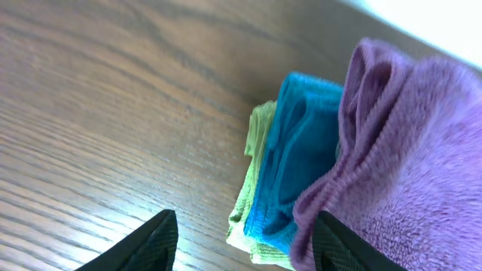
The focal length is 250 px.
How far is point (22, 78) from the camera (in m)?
0.202
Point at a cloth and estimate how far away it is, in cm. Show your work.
Position in the image: (298, 159)
Edge pixels: (275, 246), (320, 79)
Apparent span = √((320 − 275)² + (246 − 79)²) = 173 px
Physical span ≈ 10.8 cm
Depth = focal length × physical span / apparent span = 250 × 10.8 / 173 = 15.6 cm
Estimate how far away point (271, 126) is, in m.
0.159
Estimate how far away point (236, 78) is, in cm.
22.2
